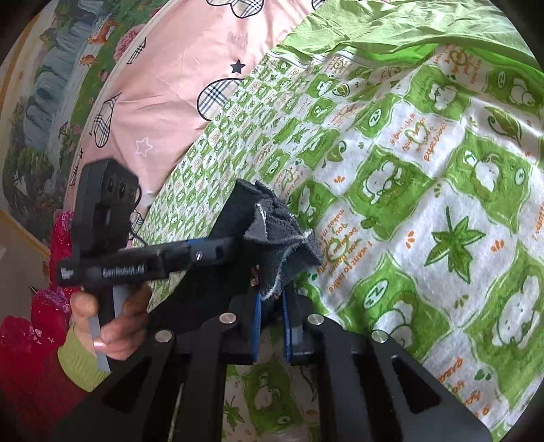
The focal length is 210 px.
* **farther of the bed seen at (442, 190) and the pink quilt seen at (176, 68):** pink quilt
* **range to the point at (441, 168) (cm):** 7.5
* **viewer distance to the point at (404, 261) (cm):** 7.6
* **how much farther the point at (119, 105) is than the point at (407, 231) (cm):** 36.9
